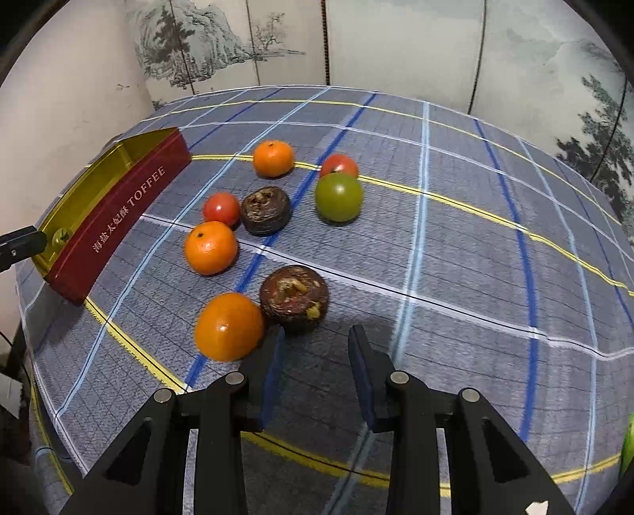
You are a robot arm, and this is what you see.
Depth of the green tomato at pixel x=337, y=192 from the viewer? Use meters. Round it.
0.16
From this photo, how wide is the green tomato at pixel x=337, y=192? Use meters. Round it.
0.03
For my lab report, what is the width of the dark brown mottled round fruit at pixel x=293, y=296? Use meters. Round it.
0.04
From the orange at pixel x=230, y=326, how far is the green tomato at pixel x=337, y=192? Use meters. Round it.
0.11
